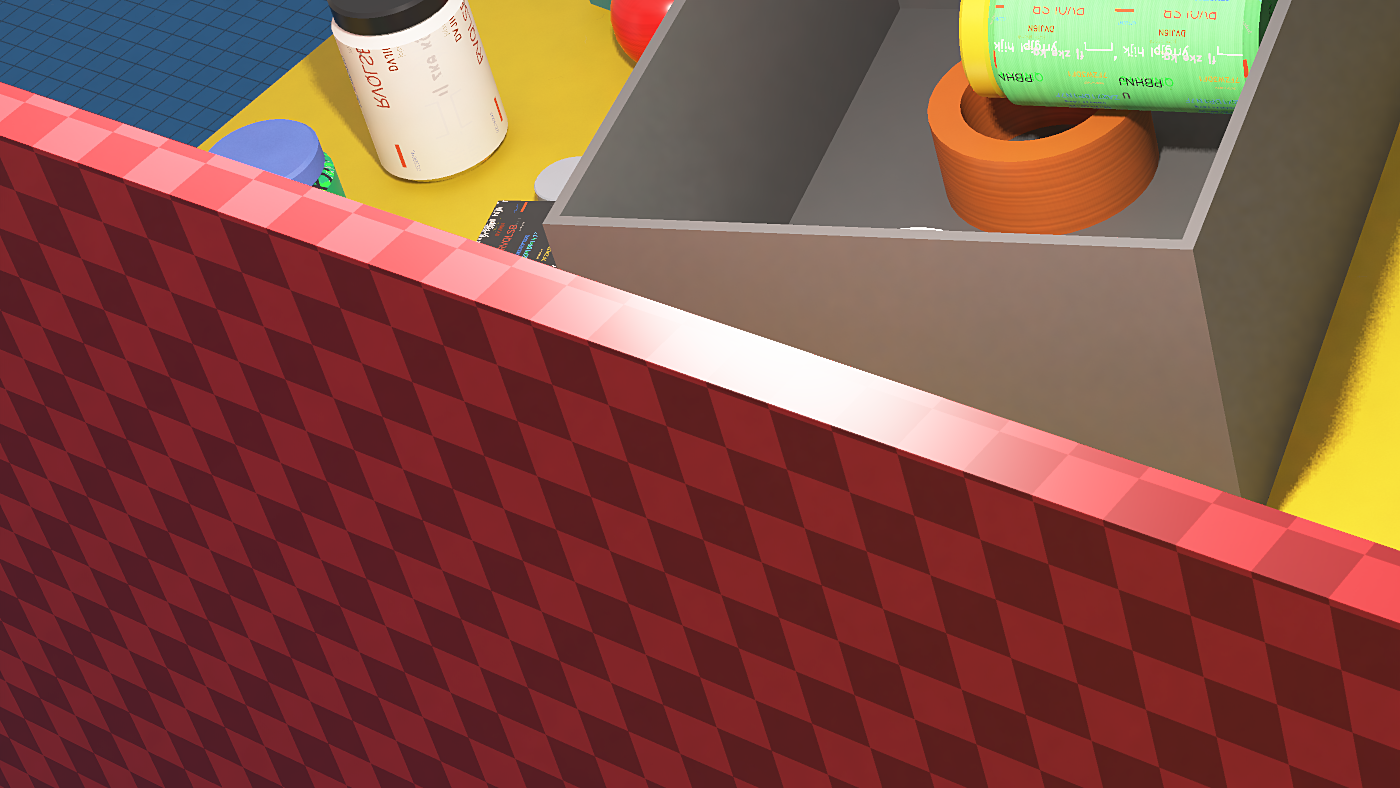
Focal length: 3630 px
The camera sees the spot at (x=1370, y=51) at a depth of 1.74 m.
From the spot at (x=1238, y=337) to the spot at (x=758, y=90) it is 0.35 m.
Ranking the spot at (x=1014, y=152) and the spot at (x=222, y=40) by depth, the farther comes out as the spot at (x=222, y=40).
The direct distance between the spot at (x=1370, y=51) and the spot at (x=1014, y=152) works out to 0.18 m.
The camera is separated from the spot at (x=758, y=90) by 1.81 m.
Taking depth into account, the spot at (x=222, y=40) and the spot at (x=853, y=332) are 2.02 m apart.
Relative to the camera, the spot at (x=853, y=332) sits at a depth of 1.60 m.
